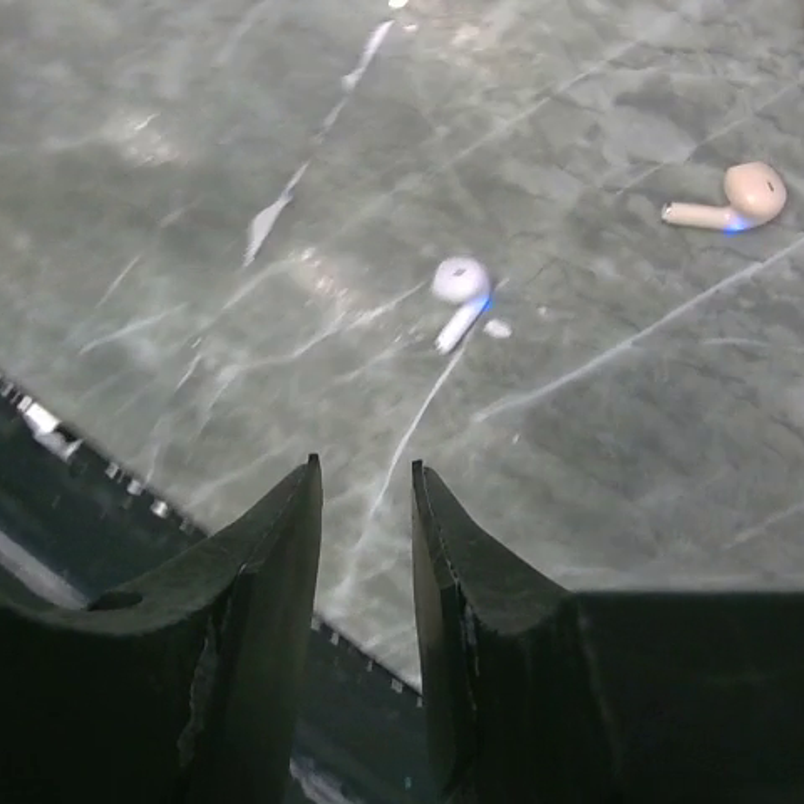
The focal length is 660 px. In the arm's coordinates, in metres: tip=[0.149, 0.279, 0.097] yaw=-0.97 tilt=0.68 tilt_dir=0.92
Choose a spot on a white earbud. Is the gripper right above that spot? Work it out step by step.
White earbud: at (463, 280)
Where the gripper would land: (434, 396)
Gap right in the image ≈ 0.010 m
Gap up in the image ≈ 0.040 m
Image right, in the arm's axes = (cos(yaw), sin(yaw)) = (cos(-0.97), sin(-0.97)) = (0.565, -0.825)
Image up, in the arm's axes = (-sin(yaw), cos(yaw)) = (0.825, 0.565)
Move = gap right × image right + gap up × image up = 0.010 × (0.565, -0.825) + 0.040 × (0.825, 0.565) = (0.039, 0.014) m
New position = tip + move = (0.149, 0.279) + (0.039, 0.014) = (0.188, 0.293) m
Distance to move = √(0.039² + 0.014²) = 0.041 m
Lined up (within 0.02 m)? 0.041 ≥ 0.02, so no
